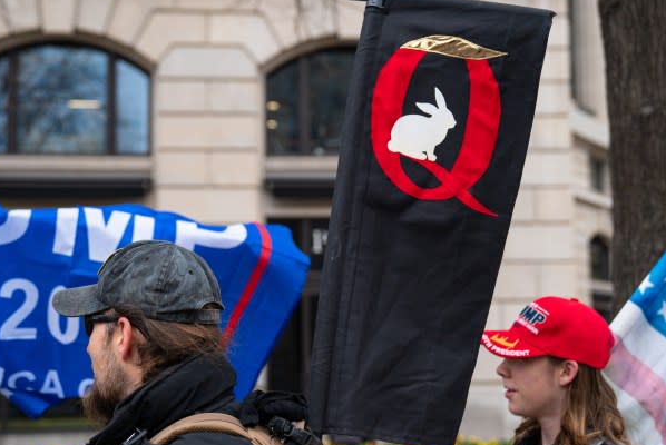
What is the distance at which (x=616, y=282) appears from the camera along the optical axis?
18.6ft

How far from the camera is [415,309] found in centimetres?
273

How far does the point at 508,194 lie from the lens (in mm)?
2798

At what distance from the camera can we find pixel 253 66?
1491 centimetres

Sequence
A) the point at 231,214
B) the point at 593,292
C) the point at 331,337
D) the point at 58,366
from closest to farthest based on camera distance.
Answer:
the point at 331,337 → the point at 58,366 → the point at 231,214 → the point at 593,292

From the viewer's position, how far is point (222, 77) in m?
14.8

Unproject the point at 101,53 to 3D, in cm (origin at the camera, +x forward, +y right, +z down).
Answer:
(1536, -359, -262)

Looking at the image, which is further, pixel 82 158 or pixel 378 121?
pixel 82 158

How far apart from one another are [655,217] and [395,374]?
332cm

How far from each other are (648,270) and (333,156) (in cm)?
1021

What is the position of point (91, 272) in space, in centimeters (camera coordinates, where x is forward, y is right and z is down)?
(446, -110, 23)

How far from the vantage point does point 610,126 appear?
577 cm

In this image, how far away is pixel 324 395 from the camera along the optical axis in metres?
2.64

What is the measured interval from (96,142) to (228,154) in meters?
2.20

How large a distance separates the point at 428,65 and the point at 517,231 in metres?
12.5

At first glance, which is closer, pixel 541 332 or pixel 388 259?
pixel 388 259

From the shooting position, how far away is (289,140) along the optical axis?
1553 cm

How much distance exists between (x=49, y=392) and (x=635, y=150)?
346 cm

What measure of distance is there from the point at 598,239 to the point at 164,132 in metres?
10.7

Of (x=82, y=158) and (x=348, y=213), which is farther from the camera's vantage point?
(x=82, y=158)

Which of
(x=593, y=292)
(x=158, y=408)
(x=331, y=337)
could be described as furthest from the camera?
(x=593, y=292)

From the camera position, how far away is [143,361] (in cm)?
233

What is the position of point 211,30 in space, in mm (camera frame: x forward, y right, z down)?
(14874, -1833, -2885)
